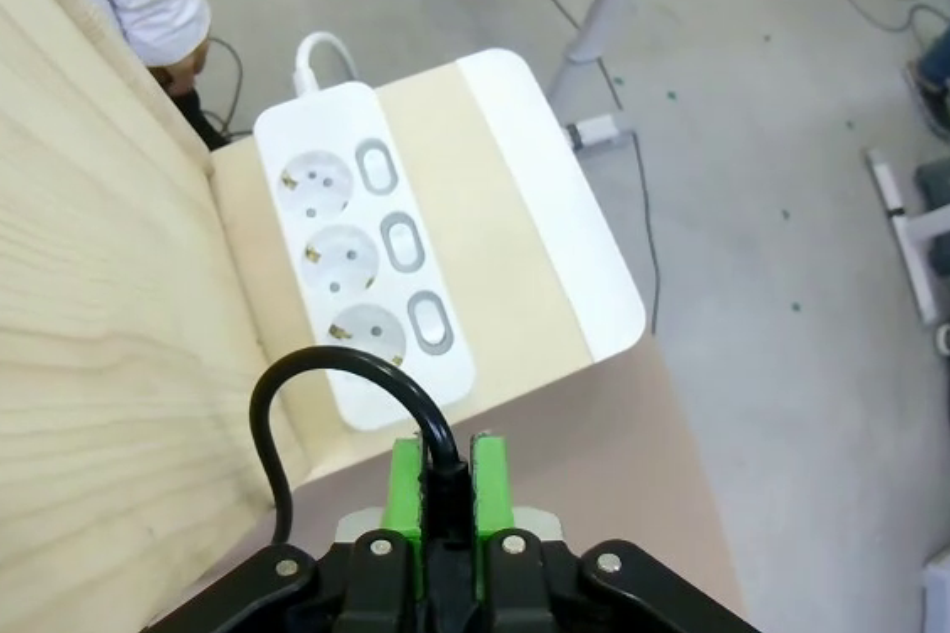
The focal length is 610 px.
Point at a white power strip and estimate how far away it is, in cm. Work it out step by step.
Position in the image: (362, 260)
Edges: (296, 278), (425, 232)
Size in the image = sqrt((425 - 296)**2 + (278 - 232)**2) = 137 px
Physical size ~ 6.7 cm
Distance = focal length * physical size / size in the image = 610 * 6.7 / 137 = 29.8 cm
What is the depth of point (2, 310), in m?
0.09
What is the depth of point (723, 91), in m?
1.44
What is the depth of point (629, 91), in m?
1.42
